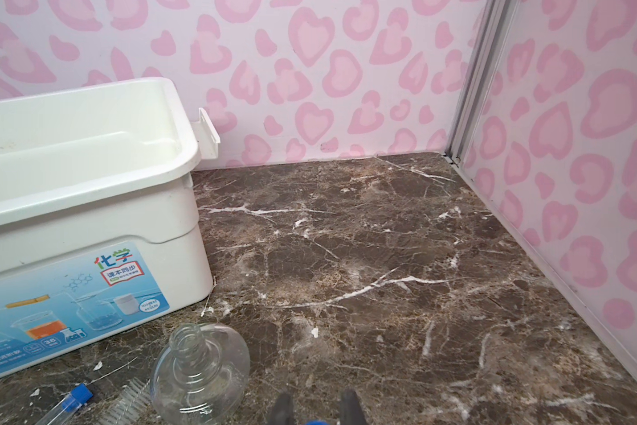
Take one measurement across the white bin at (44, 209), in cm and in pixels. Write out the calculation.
Physical size ≈ 26.2 cm
Opposite edges: (28, 97), (65, 352)
Apparent size = √((65 − 28)² + (352 − 97)²) = 258 px
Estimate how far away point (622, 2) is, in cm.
33.2
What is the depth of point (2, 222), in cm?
18.8
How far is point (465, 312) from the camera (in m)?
0.334
